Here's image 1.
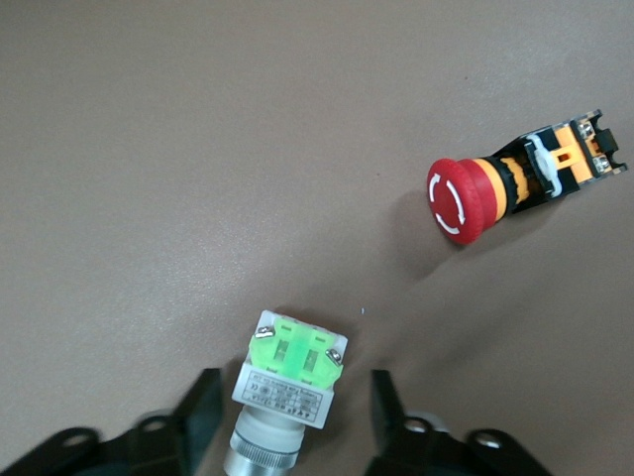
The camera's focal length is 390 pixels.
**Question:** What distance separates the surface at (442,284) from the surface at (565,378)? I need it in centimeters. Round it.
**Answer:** 7

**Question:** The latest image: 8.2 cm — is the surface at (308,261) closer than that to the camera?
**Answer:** No.

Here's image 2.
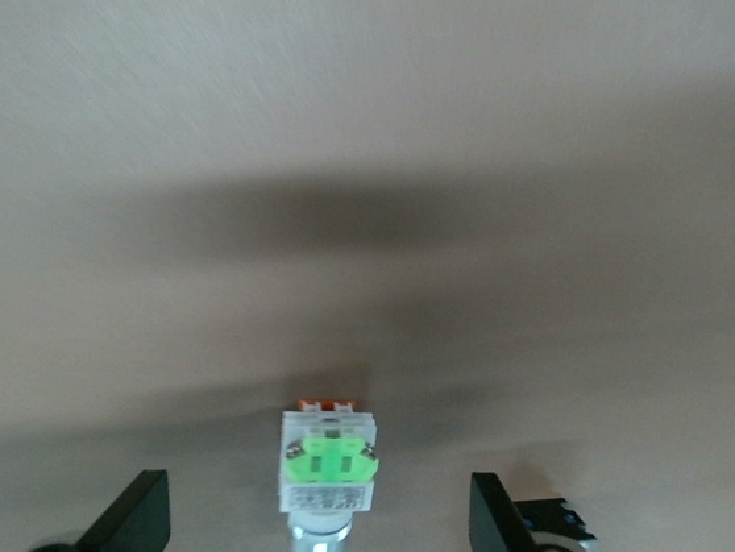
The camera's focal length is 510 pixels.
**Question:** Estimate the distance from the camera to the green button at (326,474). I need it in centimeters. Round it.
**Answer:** 20

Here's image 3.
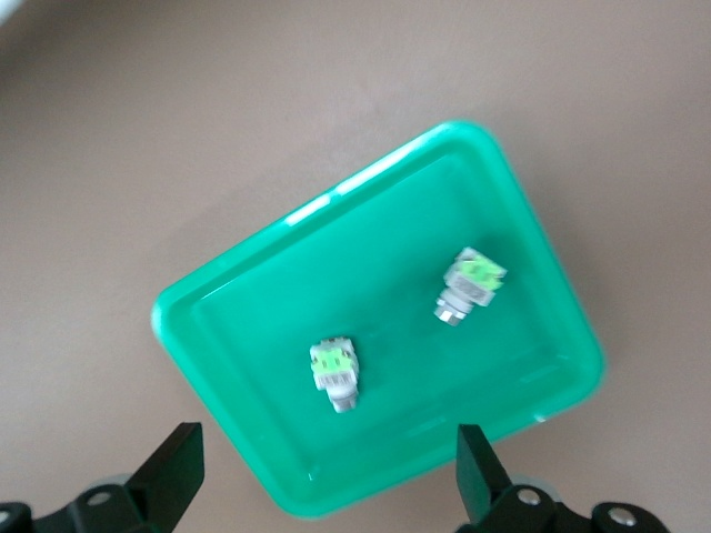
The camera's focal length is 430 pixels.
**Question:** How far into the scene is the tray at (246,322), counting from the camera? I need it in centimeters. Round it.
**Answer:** 40

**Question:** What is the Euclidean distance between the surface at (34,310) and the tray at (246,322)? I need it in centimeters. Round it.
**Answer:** 21

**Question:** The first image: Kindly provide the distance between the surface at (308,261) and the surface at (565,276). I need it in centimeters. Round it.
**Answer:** 12

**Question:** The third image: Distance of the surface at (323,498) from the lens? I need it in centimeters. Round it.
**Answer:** 42

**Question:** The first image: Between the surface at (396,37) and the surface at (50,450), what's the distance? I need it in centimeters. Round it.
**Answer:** 22

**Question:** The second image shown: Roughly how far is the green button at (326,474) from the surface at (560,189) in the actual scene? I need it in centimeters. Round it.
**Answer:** 15

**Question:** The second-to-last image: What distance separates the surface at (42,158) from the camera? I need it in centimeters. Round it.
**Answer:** 17

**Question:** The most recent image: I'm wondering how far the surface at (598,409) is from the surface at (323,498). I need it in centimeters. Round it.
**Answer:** 27

